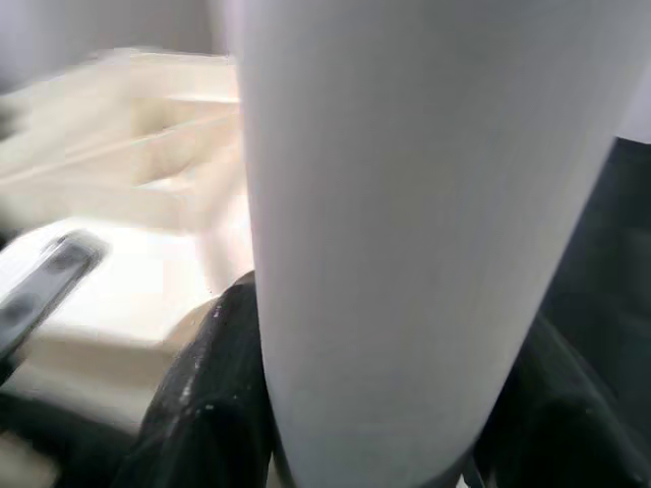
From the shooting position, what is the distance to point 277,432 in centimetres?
6.1

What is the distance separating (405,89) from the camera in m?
0.042

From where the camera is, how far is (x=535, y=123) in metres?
0.043

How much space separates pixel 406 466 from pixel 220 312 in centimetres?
3.6

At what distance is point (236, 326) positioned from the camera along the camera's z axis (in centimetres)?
6.2

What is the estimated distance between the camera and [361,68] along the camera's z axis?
42 millimetres

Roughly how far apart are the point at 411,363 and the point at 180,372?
32mm

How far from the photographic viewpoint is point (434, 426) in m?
0.055

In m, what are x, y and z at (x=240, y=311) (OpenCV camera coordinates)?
(-0.014, 0.011, 0.065)

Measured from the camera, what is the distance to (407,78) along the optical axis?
41 mm

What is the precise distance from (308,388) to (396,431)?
1.3cm

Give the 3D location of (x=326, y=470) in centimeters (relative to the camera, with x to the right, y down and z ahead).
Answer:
(0.0, 3.4, 5.9)

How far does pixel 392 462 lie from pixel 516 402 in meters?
0.019

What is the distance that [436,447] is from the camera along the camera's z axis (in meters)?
0.057

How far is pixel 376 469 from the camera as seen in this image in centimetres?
5.7

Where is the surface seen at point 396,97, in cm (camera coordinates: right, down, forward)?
(0.7, -1.5, 4.2)

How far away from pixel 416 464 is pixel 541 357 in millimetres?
23
